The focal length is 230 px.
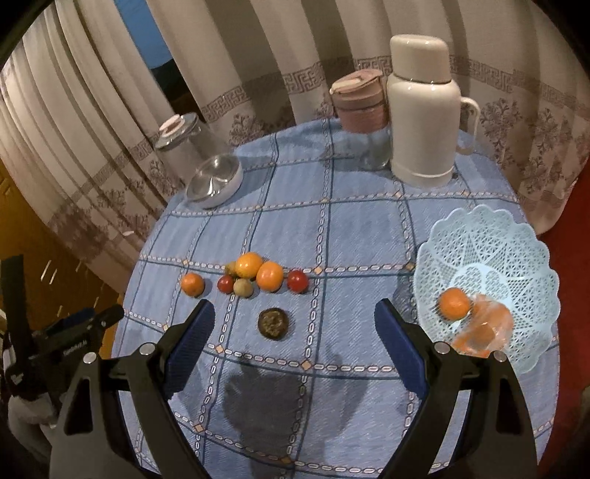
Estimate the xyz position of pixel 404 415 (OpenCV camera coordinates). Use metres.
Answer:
(0.120, 0.187, 0.168)

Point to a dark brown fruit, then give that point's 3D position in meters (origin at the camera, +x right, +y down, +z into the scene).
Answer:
(273, 323), at (-0.024, 0.100, 0.265)

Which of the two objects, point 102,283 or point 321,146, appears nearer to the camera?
point 321,146

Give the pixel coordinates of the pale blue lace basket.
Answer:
(516,235)

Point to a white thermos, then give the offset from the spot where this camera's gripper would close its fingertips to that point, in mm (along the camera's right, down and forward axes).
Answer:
(422, 107), offset (171, -215, 97)

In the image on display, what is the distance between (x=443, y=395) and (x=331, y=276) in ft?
0.827

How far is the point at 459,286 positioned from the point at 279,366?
24.7 cm

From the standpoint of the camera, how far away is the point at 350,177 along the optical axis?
0.395 m

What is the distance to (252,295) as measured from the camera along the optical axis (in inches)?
12.67

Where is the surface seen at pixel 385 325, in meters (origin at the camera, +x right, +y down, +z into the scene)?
(0.045, 0.041, 0.099)

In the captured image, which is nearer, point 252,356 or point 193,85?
point 252,356

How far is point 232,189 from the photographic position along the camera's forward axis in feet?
1.554

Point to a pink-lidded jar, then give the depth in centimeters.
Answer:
(363,110), 28.2 centimeters

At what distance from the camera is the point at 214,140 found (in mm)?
420

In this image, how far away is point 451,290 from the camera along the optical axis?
0.203 m

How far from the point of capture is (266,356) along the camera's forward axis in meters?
0.262

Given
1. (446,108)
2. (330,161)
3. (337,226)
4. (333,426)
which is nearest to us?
(333,426)

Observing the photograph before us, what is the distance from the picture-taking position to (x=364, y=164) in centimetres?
40.6

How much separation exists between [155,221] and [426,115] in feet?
3.370

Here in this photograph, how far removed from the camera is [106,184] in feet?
2.145

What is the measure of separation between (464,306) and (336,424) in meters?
0.191
